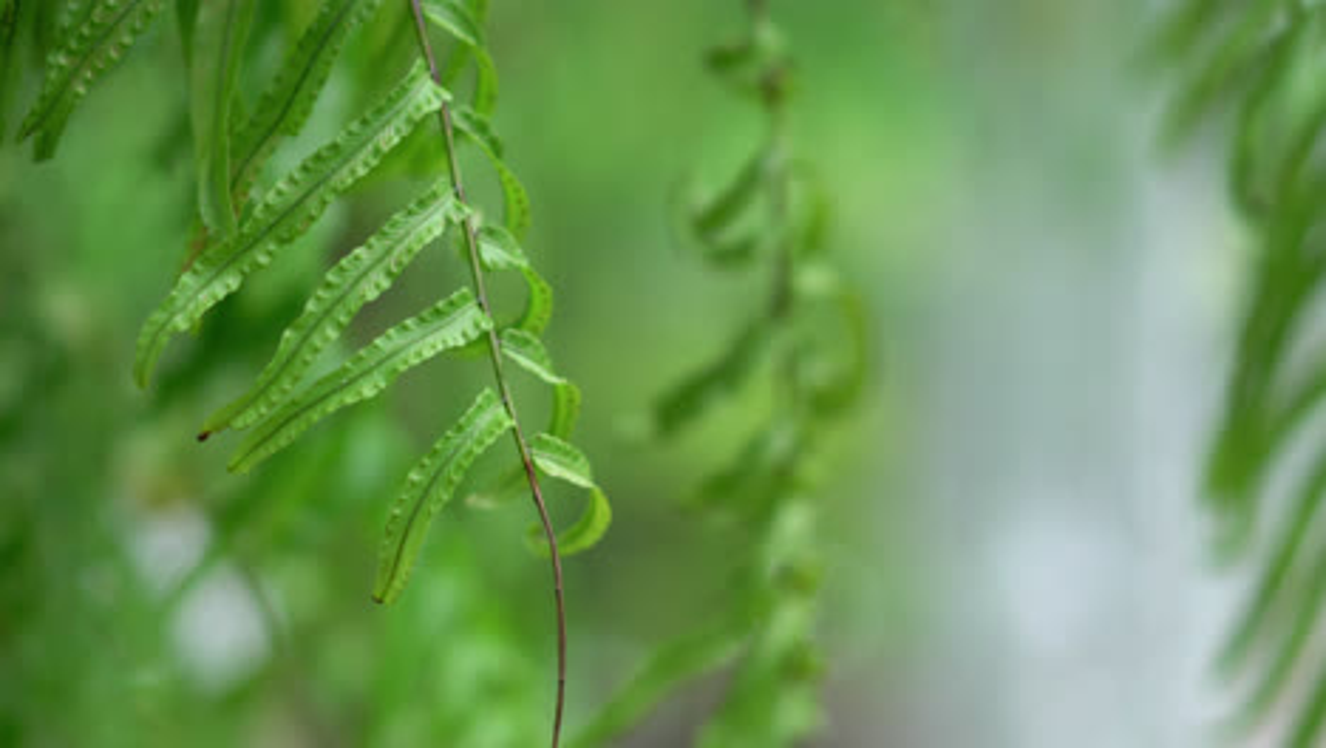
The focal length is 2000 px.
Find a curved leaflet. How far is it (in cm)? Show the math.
Pixel: (287, 213)
Edges: (134, 364), (429, 80)
Size in pixels = sqrt((429 - 134)^2 + (364 - 80)^2) = 409 px
True size ≈ 6.0 cm
Depth = focal length * true size / size in pixels = 2000 * 6.0 / 409 = 29.3 cm
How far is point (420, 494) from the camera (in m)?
0.293
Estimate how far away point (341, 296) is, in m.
0.294
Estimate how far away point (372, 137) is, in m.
0.299
